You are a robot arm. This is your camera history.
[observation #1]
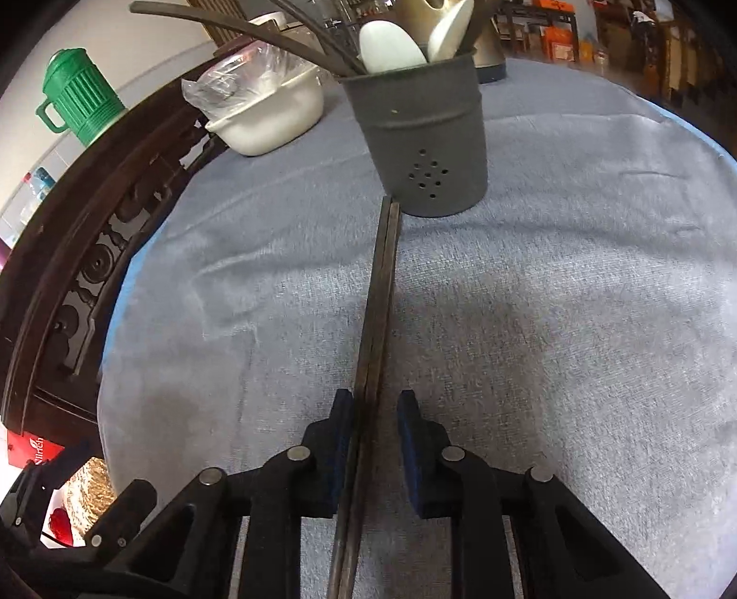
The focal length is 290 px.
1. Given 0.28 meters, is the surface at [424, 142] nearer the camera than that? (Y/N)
Y.
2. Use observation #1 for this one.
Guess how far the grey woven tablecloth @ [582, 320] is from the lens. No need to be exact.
0.10 meters.
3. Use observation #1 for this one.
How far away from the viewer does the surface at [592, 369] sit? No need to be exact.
0.09 meters.
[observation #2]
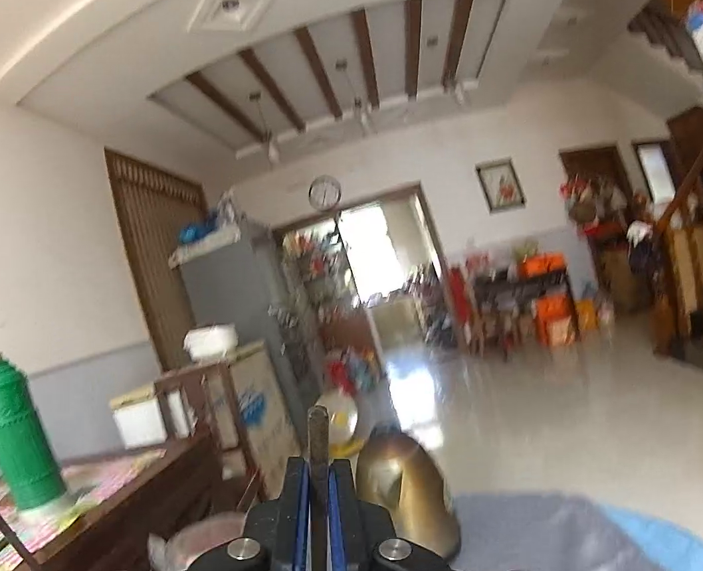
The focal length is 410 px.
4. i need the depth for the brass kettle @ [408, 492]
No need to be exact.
0.50 meters.
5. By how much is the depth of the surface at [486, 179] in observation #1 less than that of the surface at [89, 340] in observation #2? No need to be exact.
1.68 meters.
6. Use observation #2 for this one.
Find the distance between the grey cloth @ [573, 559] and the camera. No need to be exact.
0.40 meters.
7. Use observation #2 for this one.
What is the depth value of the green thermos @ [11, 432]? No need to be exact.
0.51 meters.
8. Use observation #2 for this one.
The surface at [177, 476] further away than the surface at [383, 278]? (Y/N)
N.
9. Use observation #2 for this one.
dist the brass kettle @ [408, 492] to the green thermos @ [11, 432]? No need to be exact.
0.70 meters.
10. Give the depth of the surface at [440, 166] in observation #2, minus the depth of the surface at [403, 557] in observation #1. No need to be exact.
4.40 meters.
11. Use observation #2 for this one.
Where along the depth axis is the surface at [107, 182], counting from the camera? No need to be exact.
2.41 meters.
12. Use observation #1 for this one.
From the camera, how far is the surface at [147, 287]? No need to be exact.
0.25 meters.
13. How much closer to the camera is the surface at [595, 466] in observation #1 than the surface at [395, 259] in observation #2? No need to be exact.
4.60 meters.
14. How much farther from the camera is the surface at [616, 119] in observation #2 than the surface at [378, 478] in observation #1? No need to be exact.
4.00 meters.
